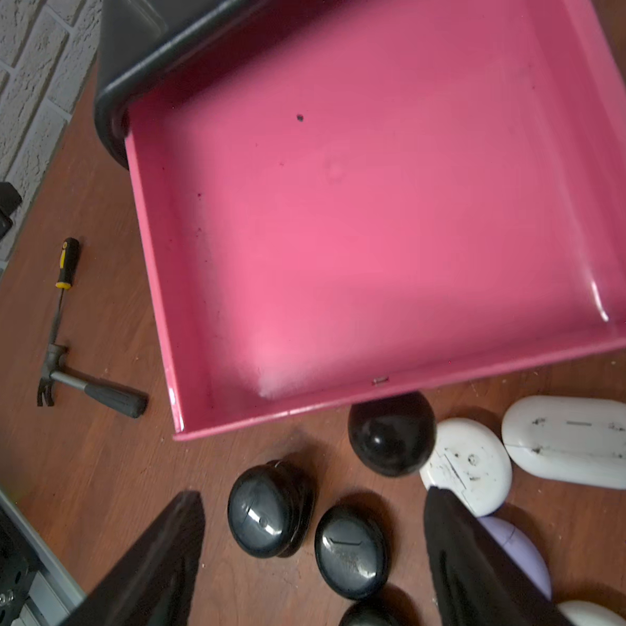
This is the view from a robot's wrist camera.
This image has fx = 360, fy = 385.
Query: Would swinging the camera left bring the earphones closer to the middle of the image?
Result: no
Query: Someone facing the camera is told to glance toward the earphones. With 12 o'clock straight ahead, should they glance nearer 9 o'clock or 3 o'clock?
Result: 9 o'clock
